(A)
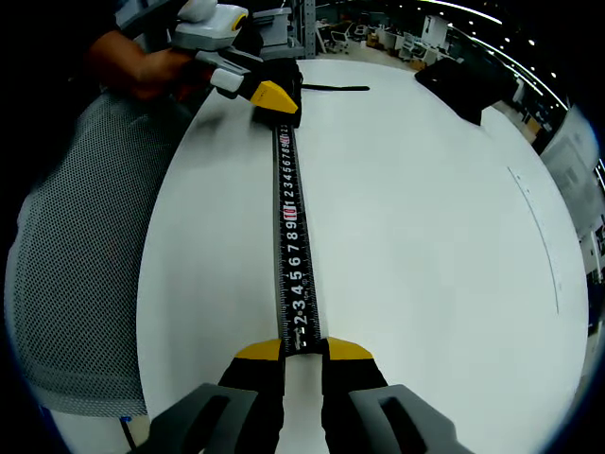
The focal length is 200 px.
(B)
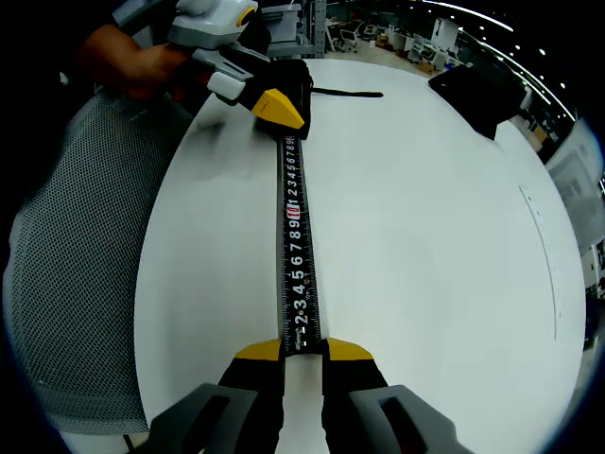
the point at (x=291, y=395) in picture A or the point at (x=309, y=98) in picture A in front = The point at (x=291, y=395) in picture A.
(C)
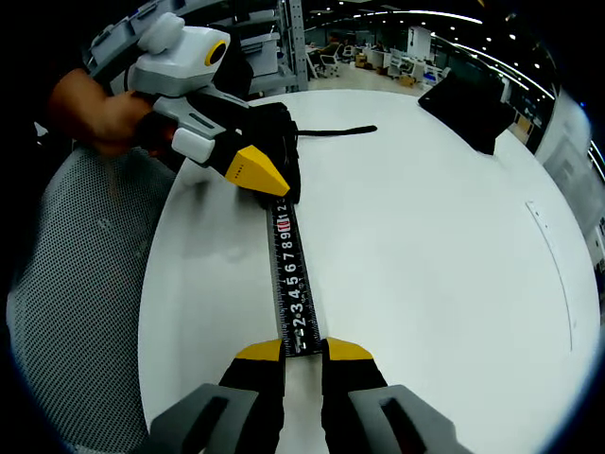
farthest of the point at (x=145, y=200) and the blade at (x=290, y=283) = The point at (x=145, y=200).
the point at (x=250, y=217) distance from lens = 7 inches.
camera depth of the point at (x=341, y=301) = 5 inches.
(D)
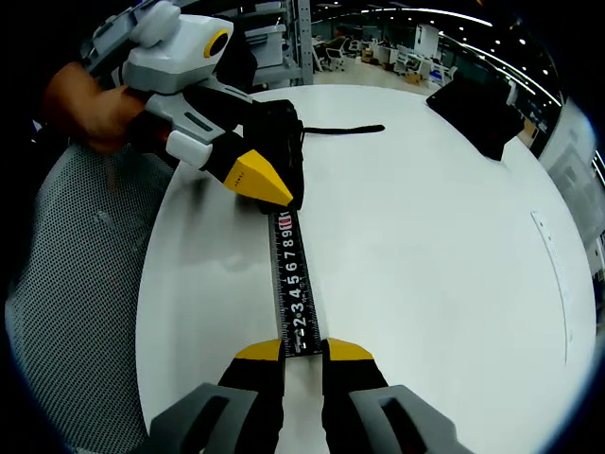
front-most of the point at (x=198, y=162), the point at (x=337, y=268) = The point at (x=198, y=162).
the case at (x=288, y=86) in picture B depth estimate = 6 inches.
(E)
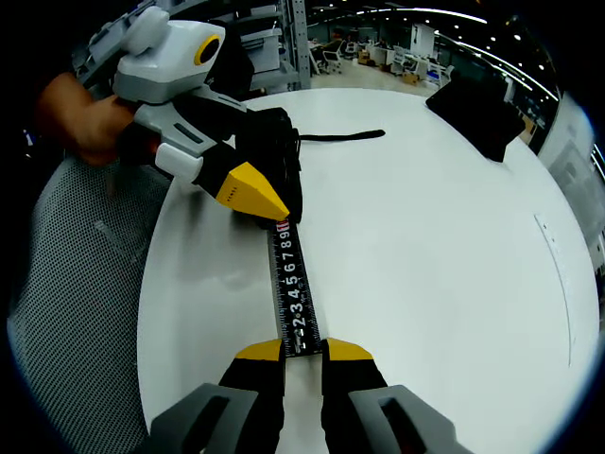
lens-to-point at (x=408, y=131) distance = 10 inches.
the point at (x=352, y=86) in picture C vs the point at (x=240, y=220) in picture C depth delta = 84 inches.
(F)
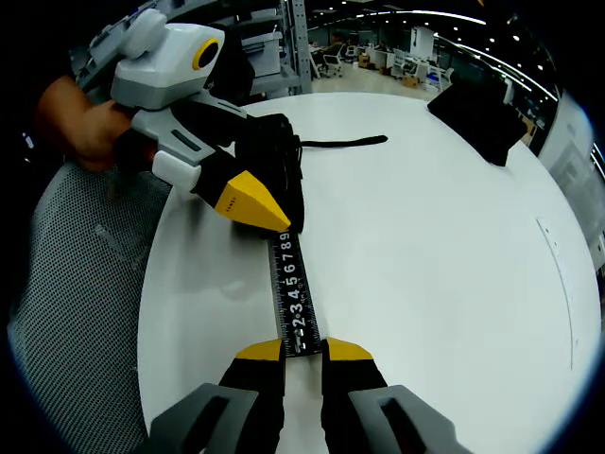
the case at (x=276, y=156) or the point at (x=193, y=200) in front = The case at (x=276, y=156).
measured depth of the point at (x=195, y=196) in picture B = 7 inches.
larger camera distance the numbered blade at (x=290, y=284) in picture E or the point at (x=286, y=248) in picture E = The point at (x=286, y=248) in picture E.
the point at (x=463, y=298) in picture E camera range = 5 inches.
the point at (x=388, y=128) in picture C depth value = 10 inches.
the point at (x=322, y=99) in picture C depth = 14 inches.
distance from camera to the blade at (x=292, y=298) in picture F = 5 inches.
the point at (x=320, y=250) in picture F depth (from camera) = 6 inches.
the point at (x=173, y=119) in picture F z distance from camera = 4 inches.
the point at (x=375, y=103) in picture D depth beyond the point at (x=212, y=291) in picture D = 7 inches.
